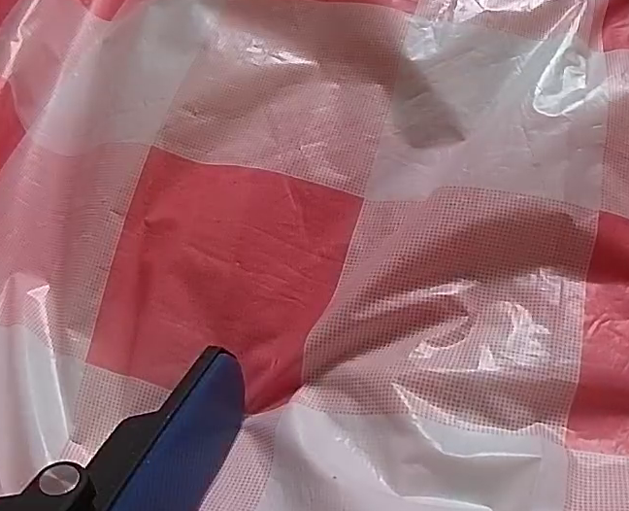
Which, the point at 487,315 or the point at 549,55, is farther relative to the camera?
the point at 549,55

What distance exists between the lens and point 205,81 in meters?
0.16

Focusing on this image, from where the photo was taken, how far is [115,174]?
5.90 inches

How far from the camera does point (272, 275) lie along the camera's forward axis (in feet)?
0.40

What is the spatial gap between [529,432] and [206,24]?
0.14 metres

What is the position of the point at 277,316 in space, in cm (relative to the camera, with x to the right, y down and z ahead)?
(-0.8, 1.2, 11.9)

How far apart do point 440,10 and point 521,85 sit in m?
0.03

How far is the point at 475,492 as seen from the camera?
0.304 ft

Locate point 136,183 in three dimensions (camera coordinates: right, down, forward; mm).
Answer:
(-45, -17, 146)

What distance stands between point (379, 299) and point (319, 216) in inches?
0.97

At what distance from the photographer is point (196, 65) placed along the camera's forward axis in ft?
0.53

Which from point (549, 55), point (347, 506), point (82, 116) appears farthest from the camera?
point (82, 116)

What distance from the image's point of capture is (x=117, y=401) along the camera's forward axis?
12.1 cm

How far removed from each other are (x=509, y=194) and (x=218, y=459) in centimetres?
8.2

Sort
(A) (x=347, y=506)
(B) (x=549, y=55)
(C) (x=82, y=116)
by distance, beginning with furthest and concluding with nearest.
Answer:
(C) (x=82, y=116)
(B) (x=549, y=55)
(A) (x=347, y=506)

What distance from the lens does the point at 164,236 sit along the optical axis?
0.14m

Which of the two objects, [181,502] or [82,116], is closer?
[181,502]

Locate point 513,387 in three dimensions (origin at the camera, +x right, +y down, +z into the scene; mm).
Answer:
(35, 24, 103)

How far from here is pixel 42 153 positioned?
0.16 meters

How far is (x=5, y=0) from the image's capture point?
24.5cm

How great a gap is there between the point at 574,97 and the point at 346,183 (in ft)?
0.20

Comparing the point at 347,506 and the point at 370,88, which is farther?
the point at 370,88

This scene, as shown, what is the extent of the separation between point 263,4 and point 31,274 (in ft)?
0.33
